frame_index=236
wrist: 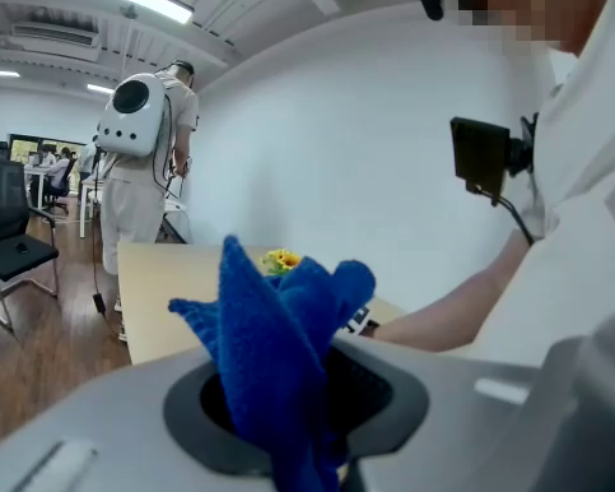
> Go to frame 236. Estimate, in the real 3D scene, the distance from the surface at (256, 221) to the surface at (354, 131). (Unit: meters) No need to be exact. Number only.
0.96
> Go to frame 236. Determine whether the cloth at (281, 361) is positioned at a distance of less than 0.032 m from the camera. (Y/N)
N
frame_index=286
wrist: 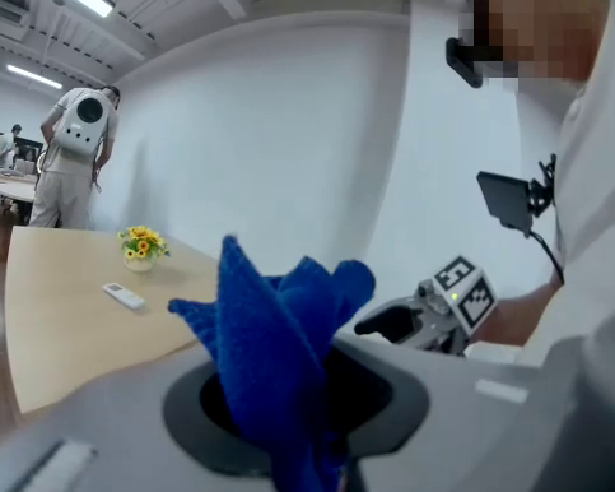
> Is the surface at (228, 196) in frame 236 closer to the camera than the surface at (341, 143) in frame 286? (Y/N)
N
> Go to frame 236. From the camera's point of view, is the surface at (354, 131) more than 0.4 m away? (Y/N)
Y
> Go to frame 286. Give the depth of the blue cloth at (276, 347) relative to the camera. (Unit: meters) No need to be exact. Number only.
0.08
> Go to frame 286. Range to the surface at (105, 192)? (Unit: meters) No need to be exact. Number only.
1.45
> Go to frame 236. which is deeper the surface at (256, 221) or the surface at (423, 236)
surface at (256, 221)
